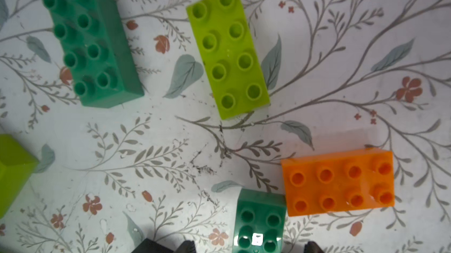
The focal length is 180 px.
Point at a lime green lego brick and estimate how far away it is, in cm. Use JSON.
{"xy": [216, 16], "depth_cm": 10.2}
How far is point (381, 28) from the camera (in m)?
0.114
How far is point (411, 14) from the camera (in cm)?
11.2
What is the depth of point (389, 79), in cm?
11.7
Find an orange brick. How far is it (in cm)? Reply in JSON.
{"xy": [338, 182], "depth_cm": 10.8}
